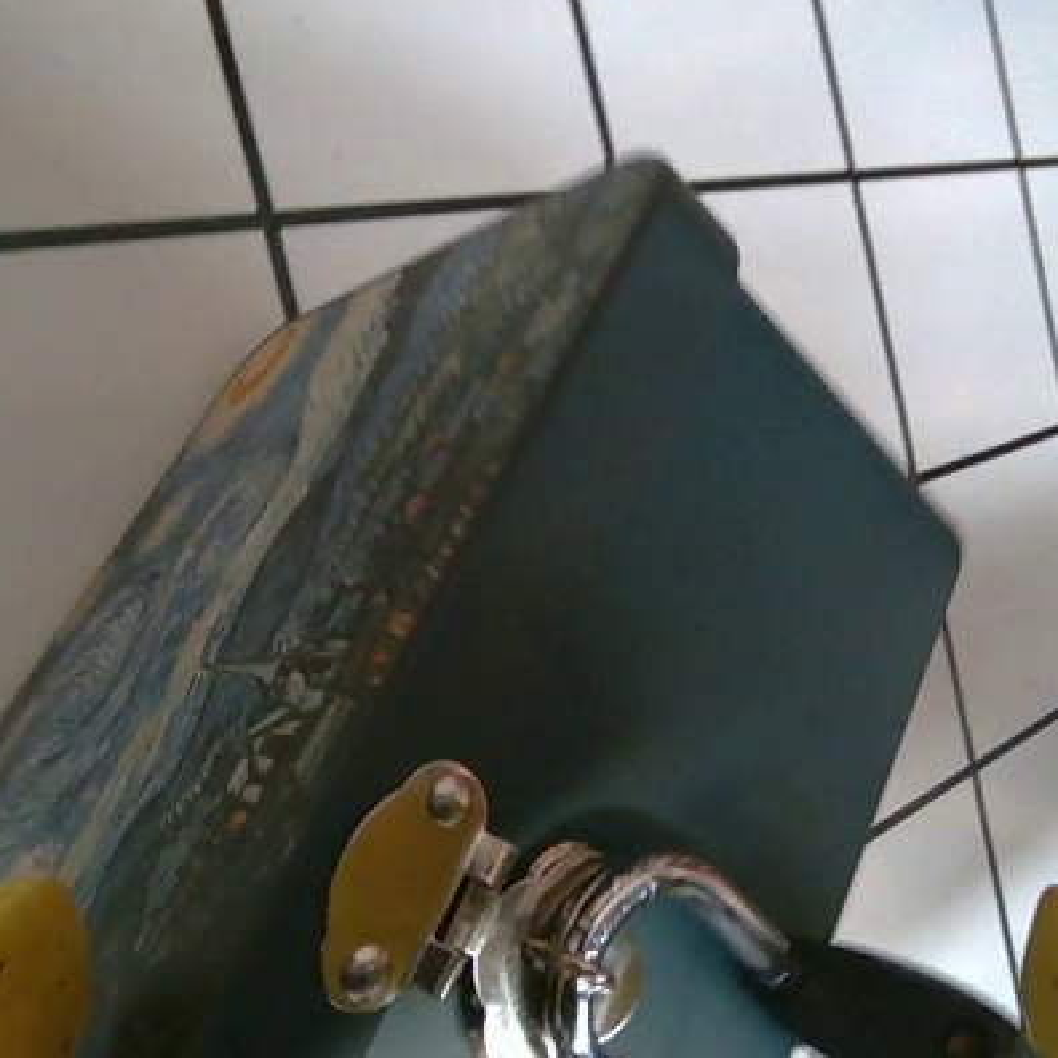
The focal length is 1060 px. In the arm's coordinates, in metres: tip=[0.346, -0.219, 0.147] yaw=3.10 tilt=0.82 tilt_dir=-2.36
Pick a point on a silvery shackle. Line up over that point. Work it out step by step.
Silvery shackle: pixel (682, 874)
Spot straight below the gripper: (507, 919)
Error right in the picture ≈ 0.019 m
Error up in the picture ≈ 0.002 m
Picture right, in the arm's axes = (cos(yaw), sin(yaw)) = (cos(3.10), sin(3.10)) = (-0.999, 0.042)
Picture up, in the arm's axes = (-sin(yaw), cos(yaw)) = (-0.042, -0.999)
Move = error right × picture right + error up × picture up = 0.019 × (-0.999, 0.042) + 0.002 × (-0.042, -0.999) = (-0.019, -0.001) m
Target = tip + move = (0.346, -0.219) + (-0.019, -0.001) = (0.327, -0.220) m
Distance to move = √((-0.019)² + (-0.001)²) = 0.019 m
Lined up before the move (within 0.02 m)? 0.019 < 0.02, so yes
